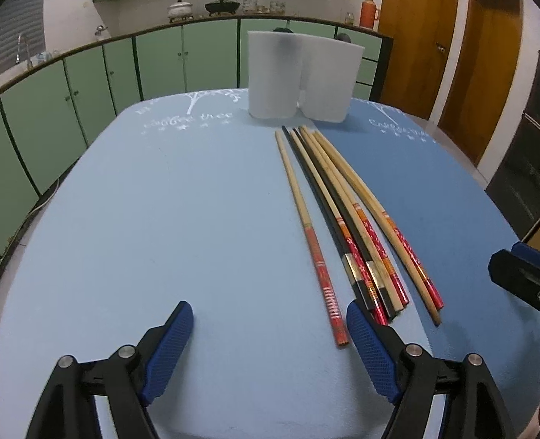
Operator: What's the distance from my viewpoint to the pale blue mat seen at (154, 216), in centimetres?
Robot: 16.8 cm
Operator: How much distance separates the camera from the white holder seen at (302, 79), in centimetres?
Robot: 27.3 cm
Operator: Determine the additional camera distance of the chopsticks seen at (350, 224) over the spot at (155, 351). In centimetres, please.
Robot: 9.7 cm
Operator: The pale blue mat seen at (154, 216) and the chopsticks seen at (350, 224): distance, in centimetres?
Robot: 14.9 cm
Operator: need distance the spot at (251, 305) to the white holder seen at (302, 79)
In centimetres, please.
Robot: 28.2 cm
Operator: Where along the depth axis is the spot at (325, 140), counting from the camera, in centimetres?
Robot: 25.7 cm
